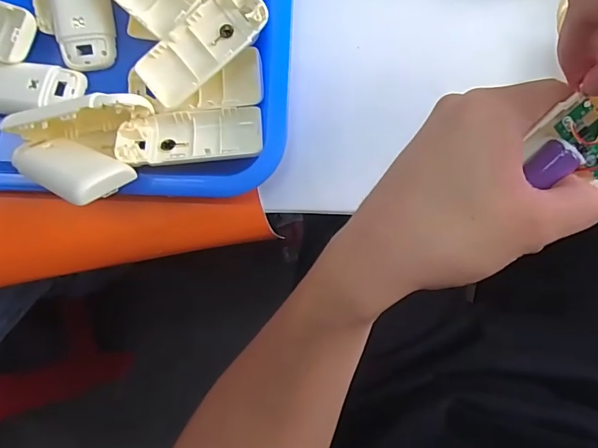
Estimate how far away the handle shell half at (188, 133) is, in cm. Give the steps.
Edges: (114, 144), (261, 130)
Physical span ~ 11.1 cm
Span in the image = sqrt((261 - 114)**2 + (144 - 130)**2) = 148 px
Focal length ~ 450 px
Distance = focal length * physical span / span in the image = 450 * 11.1 / 148 = 33.8 cm
